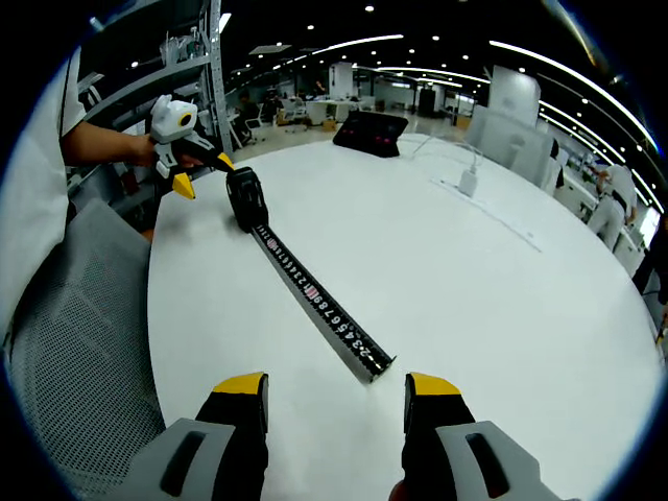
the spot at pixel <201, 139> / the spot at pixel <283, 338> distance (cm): 35.9
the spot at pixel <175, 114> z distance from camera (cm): 21.9
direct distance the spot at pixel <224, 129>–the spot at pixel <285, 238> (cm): 103.8
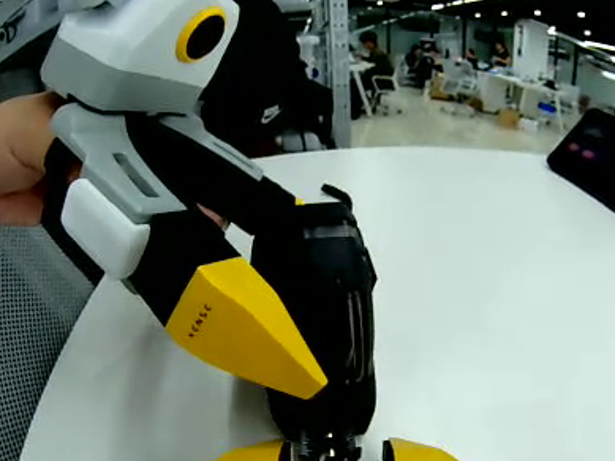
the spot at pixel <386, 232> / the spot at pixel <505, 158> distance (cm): 32.2
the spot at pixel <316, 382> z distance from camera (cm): 9.3
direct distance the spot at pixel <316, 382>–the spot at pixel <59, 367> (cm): 21.7
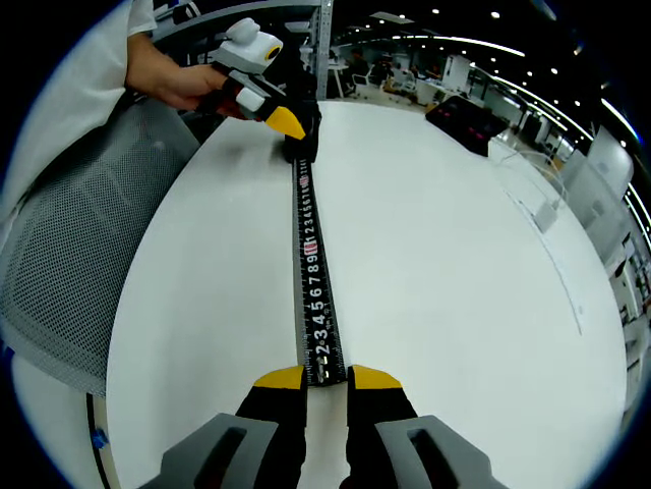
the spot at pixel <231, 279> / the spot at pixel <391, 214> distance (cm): 15.8
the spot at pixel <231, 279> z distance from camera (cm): 15.6
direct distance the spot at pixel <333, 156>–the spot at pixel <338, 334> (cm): 24.1
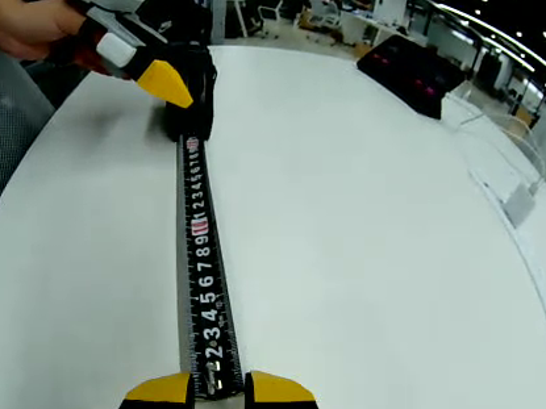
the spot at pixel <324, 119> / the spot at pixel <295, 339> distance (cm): 24.7
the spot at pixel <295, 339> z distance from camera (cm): 13.8
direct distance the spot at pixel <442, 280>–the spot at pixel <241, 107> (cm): 27.1
